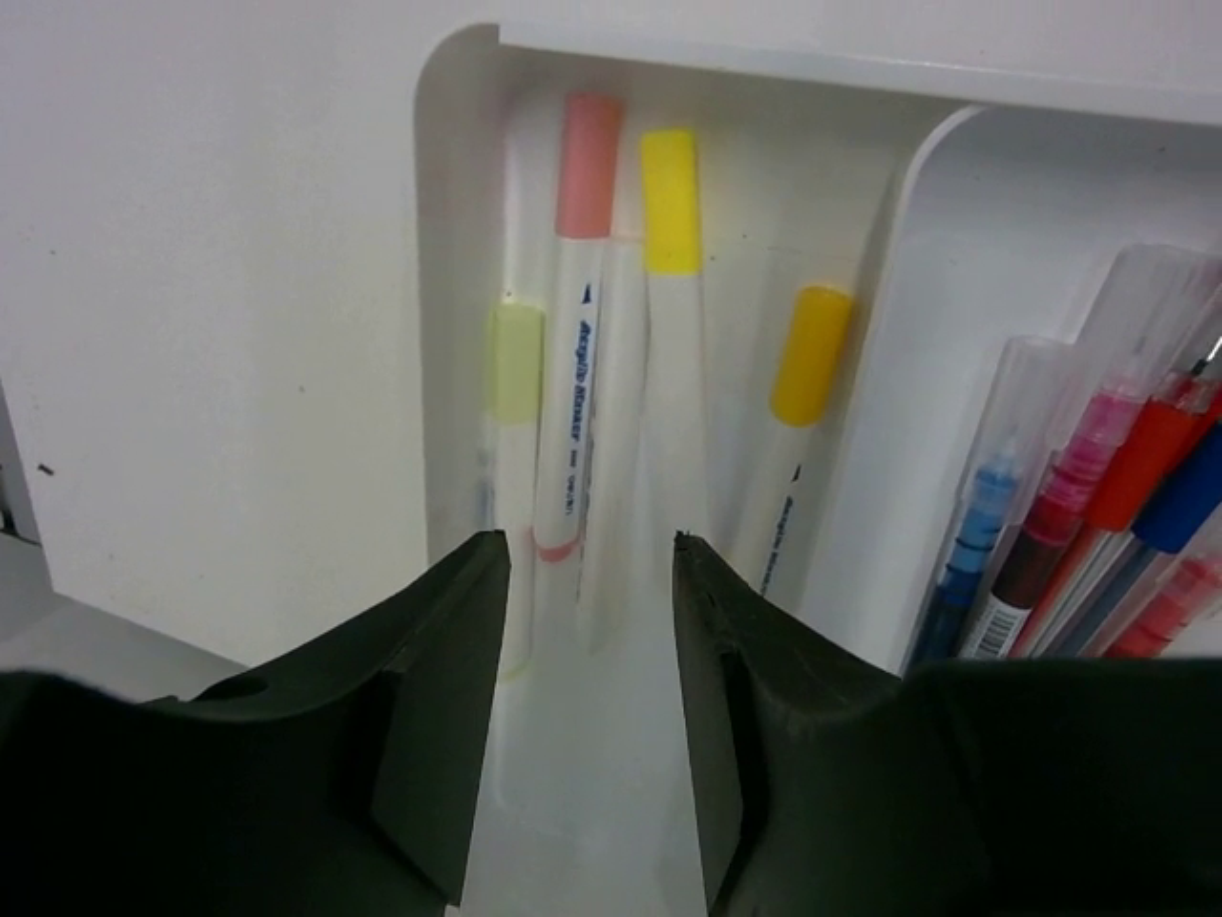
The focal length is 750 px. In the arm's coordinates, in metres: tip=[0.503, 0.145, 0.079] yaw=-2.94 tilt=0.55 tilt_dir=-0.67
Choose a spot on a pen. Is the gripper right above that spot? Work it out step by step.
Pen: at (821, 310)
Where the gripper would land: (670, 439)
Offset right in the picture ≈ 0.035 m
Offset up in the picture ≈ 0.038 m
Picture right, in the arm's axes = (cos(yaw), sin(yaw)) = (cos(-2.94), sin(-2.94)) = (-0.980, -0.200)
Picture up, in the arm's axes = (-sin(yaw), cos(yaw)) = (0.200, -0.980)
Move = offset right · picture right + offset up · picture up = 0.035 · (-0.980, -0.200) + 0.038 · (0.200, -0.980) = (-0.027, -0.044) m
Target = tip + move = (0.503, 0.145) + (-0.027, -0.044) = (0.476, 0.101) m
Distance to move = √((-0.027)² + (-0.044)²) = 0.052 m
Lined up (within 0.02 m)? 0.052 ≥ 0.02, so no
